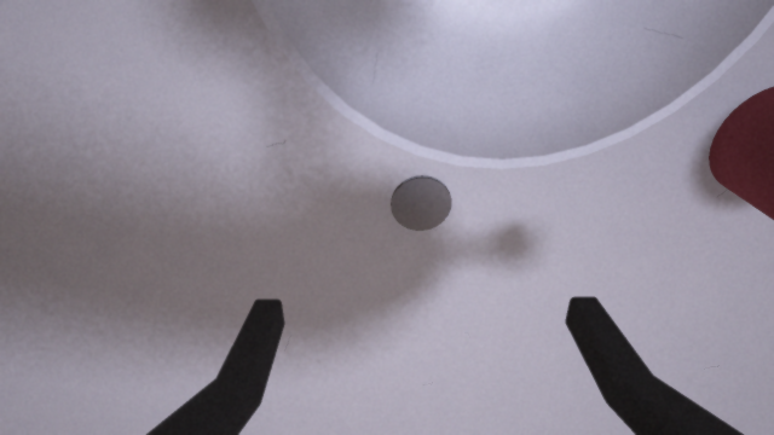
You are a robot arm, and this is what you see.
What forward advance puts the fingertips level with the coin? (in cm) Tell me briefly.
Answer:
5.0 centimeters.
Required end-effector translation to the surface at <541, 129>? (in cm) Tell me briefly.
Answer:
Looks like 3.5 centimeters right, 4.8 centimeters up and 2.6 centimeters forward.
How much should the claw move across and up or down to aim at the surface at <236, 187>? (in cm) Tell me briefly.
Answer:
Move the gripper 6.8 centimeters left and 1.8 centimeters up.
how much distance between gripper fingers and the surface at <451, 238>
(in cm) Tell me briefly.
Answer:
Looks like 5.5 centimeters.
